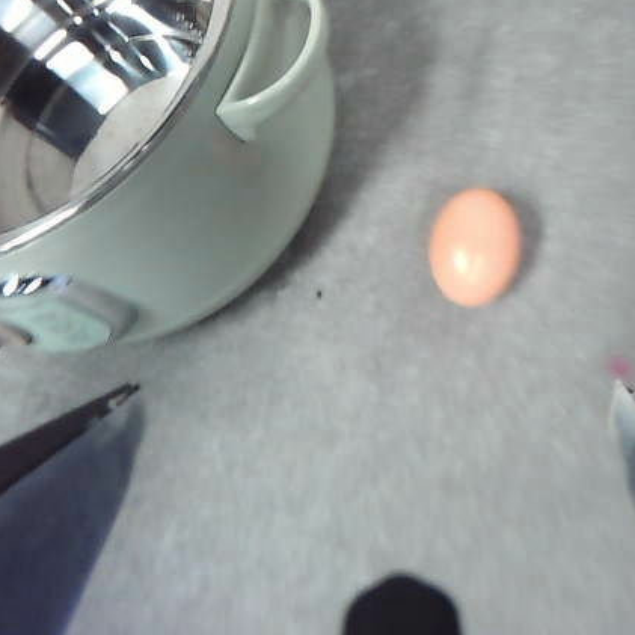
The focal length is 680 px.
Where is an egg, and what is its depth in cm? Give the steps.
Position in the image: (474, 245)
Edges: (475, 189), (475, 306)
Size in the image = 306 - 189 = 117 px
Physical size ≈ 5.7 cm
Distance from the camera = focal length · physical size / size in the image = 680 · 5.7 / 117 = 33.1 cm
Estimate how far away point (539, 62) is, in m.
0.38
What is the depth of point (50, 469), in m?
0.09
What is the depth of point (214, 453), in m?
0.35
